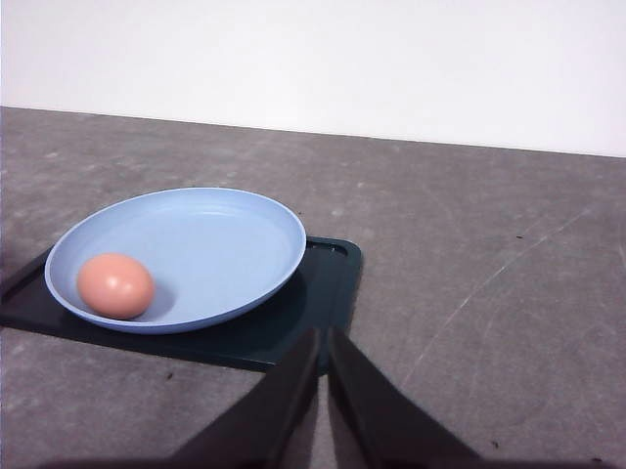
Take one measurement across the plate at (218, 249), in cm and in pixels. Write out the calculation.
Actual span: about 19.0 cm
Edges: (48, 286), (305, 234)
Apparent span = sqrt((305 - 48)^2 + (286 - 234)^2) = 262 px
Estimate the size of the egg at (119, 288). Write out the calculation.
Actual span: about 5.3 cm
Edges: (89, 258), (142, 312)
Apparent span = sqrt((142 - 89)^2 + (312 - 258)^2) = 76 px
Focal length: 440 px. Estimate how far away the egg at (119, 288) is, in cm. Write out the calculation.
Depth = focal length * actual span / apparent span = 440 * 5.3 / 76 = 30.7 cm
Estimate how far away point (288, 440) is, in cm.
7.0
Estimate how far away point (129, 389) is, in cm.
27.2
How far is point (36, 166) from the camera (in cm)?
57.4
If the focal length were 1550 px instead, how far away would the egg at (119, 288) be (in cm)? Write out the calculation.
Depth = focal length * actual span / apparent span = 1550 * 5.3 / 76 = 108.1 cm
